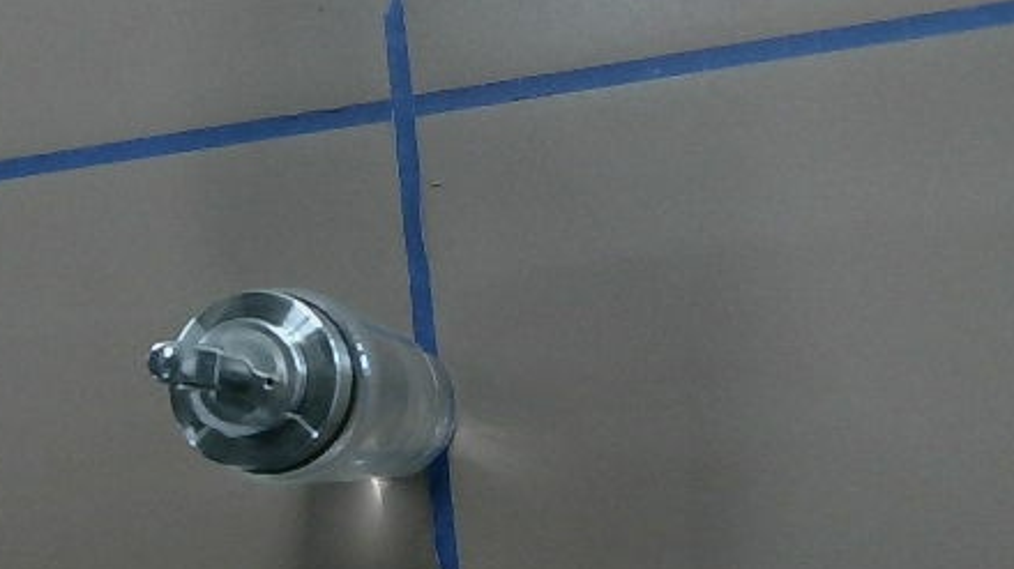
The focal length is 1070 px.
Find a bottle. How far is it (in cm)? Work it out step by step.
Location: (289, 390)
Endpoints: (301, 291), (301, 480)
Size in pixels = 480 − 291 = 189 px
Actual size ≈ 5.5 cm
Depth = focal length × actual size / size in pixels = 1070 × 5.5 / 189 = 31.1 cm
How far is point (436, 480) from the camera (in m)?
0.454
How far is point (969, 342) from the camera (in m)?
0.429
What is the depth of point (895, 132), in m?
0.445
